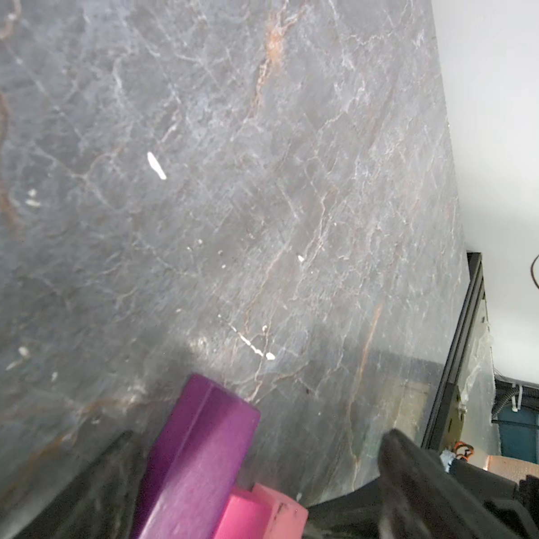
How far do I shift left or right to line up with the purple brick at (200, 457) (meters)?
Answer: 0.019m to the left
